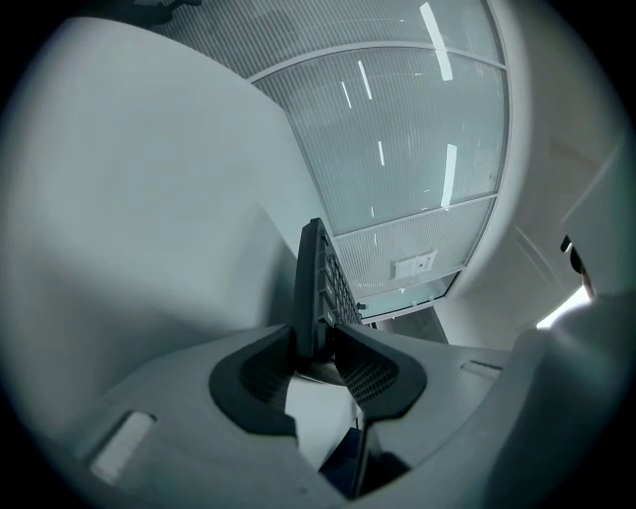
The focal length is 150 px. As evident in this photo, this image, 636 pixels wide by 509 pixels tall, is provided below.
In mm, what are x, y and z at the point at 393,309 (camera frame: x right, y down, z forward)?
(1430, 1096, 2667)

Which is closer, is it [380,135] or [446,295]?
[380,135]

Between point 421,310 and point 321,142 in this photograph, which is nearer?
point 321,142

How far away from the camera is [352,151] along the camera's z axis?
0.84 metres

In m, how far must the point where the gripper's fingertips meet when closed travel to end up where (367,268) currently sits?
1.65

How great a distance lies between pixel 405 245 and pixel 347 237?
0.66m

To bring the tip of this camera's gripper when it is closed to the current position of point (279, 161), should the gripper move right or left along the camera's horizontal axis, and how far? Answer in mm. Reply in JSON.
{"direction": "left", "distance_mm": 116}

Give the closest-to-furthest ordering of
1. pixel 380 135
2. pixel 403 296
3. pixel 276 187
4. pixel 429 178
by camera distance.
1. pixel 276 187
2. pixel 380 135
3. pixel 429 178
4. pixel 403 296

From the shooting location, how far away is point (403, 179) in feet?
3.17

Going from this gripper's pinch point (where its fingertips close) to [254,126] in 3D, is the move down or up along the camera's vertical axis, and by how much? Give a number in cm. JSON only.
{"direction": "up", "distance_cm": 31.7}

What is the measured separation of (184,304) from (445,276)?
301.3 centimetres

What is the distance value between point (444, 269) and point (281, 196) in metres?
2.47

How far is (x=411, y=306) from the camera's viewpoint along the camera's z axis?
8.774ft

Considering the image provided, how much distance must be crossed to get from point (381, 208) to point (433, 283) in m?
2.02

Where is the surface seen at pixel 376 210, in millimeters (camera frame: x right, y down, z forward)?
(457, -356, 1151)

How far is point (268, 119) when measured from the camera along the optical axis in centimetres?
33.7

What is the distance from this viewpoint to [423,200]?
1.09 metres

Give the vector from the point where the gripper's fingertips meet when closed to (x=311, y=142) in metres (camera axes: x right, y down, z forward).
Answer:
(-0.060, -0.738, 0.686)

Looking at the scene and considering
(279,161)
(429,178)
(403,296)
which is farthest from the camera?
(403,296)

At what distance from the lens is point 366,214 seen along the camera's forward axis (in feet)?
3.85

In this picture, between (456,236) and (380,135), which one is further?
(456,236)

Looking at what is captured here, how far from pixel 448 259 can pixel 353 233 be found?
1.53 metres

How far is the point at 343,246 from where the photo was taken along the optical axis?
1403mm

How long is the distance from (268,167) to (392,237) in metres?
1.34

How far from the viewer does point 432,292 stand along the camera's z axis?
96.03 inches

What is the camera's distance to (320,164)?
89.6 centimetres

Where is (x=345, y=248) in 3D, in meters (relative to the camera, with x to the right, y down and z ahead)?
(0.243, -0.056, 1.423)
